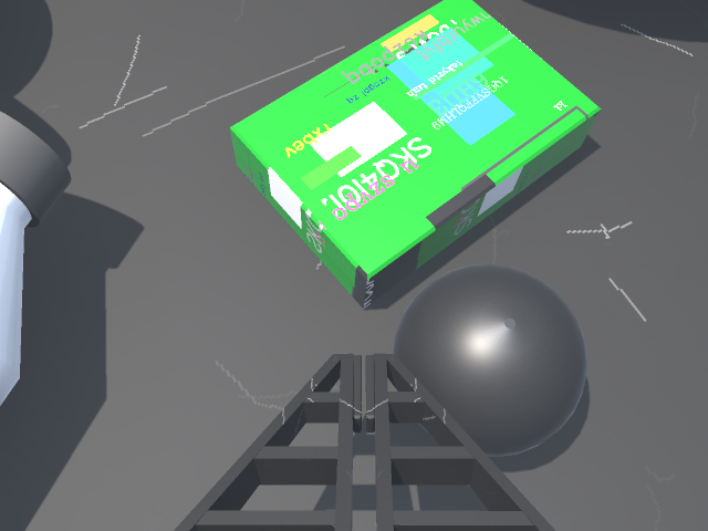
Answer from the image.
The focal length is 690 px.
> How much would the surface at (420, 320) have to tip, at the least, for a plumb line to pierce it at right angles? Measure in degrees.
52°
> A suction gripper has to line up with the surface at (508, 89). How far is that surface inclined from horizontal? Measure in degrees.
0°
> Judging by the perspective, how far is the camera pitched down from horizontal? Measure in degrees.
63°
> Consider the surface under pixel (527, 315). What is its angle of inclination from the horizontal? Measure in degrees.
10°
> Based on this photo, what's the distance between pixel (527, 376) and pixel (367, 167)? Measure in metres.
0.072 m
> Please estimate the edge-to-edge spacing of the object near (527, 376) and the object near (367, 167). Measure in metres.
0.011 m
